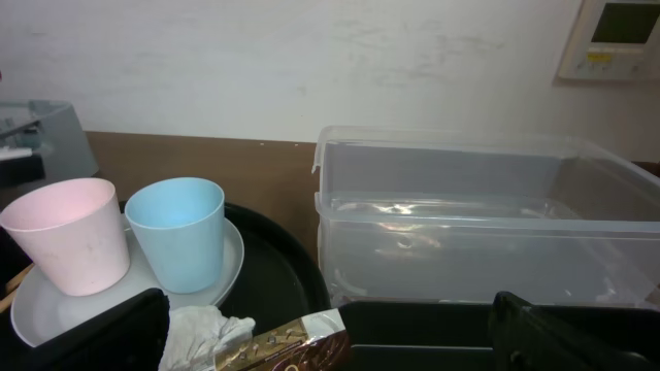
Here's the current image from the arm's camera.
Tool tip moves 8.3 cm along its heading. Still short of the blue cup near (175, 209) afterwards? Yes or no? yes
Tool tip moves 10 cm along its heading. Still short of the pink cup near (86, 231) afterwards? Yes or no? yes
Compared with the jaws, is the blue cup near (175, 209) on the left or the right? left
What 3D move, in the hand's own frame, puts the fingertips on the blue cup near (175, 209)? 14.2 cm left, 7.9 cm down, 19.9 cm forward
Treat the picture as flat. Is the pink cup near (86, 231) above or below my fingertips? above
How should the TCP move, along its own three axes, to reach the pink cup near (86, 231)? 18.8 cm left, 6.9 cm down, 14.6 cm forward
